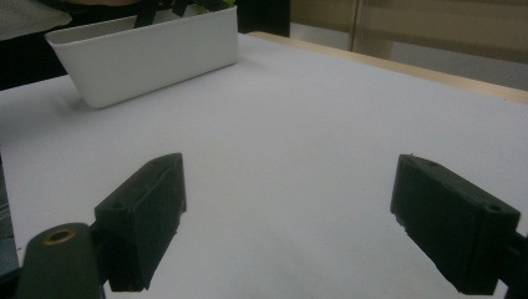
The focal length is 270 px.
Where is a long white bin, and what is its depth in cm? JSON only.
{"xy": [142, 52], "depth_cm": 38.8}
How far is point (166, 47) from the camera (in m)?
0.41
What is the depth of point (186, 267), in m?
0.20
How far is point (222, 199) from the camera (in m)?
0.24
